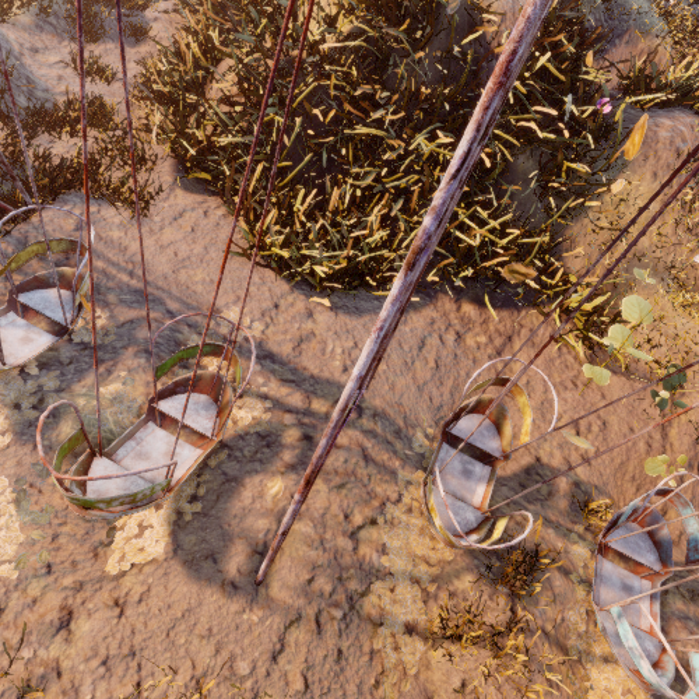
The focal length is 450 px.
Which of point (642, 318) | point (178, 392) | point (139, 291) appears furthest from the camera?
point (139, 291)

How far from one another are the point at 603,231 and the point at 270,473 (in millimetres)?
8073

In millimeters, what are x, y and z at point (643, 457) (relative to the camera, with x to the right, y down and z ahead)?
(5100, 1879, 7560)

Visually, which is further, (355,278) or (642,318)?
(355,278)

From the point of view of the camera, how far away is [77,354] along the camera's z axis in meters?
6.41

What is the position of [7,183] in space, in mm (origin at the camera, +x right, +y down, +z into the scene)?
(-5708, -2766, 7715)

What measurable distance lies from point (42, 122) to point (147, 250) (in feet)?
13.7

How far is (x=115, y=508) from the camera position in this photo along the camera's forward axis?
14.9 feet

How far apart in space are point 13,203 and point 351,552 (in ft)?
24.4

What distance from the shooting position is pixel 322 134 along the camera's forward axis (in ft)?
30.3

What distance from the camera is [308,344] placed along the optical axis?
23.8ft

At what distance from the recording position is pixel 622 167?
8551 millimetres

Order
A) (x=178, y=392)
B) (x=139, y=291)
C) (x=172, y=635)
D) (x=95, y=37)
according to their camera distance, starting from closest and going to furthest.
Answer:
1. (x=172, y=635)
2. (x=178, y=392)
3. (x=139, y=291)
4. (x=95, y=37)

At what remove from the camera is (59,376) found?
238 inches

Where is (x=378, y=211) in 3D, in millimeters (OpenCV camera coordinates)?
(565, -2653, 8681)

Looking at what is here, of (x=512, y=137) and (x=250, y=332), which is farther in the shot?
(x=512, y=137)

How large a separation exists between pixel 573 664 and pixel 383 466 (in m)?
3.37

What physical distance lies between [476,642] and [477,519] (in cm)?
136

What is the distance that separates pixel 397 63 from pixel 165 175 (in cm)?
486

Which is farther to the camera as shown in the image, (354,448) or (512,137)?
(512,137)

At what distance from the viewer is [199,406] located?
577 cm

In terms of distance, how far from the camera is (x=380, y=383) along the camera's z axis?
6.98m

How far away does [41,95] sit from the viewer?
9.88 meters
